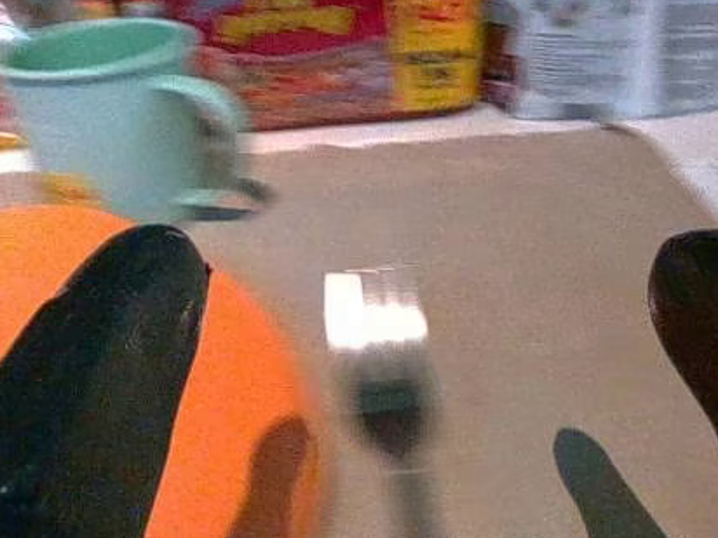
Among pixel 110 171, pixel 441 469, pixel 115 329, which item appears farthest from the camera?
pixel 110 171

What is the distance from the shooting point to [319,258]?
28.0 cm

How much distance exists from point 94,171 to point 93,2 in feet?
0.587

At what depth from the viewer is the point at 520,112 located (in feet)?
1.254

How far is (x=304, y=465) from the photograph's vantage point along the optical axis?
18.5 cm

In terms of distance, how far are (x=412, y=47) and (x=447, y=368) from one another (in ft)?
0.675

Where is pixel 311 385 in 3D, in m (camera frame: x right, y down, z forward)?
(-0.014, 0.035, 0.219)

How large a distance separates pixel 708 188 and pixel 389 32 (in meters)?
0.174

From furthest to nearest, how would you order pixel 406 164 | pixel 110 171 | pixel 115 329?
pixel 406 164, pixel 110 171, pixel 115 329

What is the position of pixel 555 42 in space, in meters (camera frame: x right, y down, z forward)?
(0.101, -0.117, 0.354)

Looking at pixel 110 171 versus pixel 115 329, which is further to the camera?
pixel 110 171

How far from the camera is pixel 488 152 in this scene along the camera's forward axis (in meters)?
0.349

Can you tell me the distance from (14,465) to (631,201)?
0.286 m

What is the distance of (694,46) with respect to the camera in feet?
1.168

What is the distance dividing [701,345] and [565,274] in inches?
6.84

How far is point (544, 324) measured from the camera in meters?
0.238

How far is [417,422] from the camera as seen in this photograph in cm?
20.7

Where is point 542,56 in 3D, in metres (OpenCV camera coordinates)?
(0.096, -0.111, 0.361)

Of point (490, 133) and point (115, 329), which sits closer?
point (115, 329)

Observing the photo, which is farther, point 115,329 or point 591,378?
point 591,378

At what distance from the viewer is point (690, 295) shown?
0.092m

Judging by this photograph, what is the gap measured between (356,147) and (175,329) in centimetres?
28.7

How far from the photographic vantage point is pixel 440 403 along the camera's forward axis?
0.213 metres
